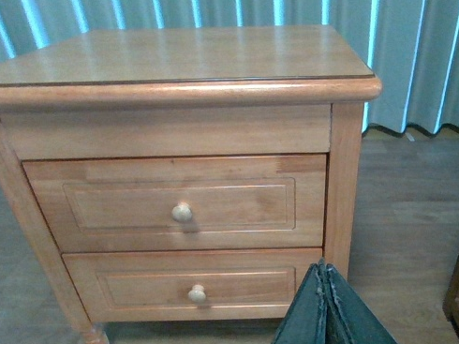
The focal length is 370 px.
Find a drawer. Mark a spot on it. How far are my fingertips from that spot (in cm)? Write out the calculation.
Where the fingertips would meet: at (311, 273), depth ~ 10.0 cm
Drawer: at (249, 201), depth ~ 49.0 cm
Ahead = object depth - fingertip depth = 49.0 - 10.0 = 39.0 cm
Right of the fingertips ~ -5.1 cm
Down from the fingertips ~ -0.7 cm
Straight-line distance = sqrt(ahead**2 + right**2 + down**2) = sqrt(39.0**2 + (-5.1)**2 + (-0.7)**2) = 39.3 cm
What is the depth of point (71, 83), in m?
0.40
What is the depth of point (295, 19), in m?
1.23
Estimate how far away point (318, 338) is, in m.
0.07
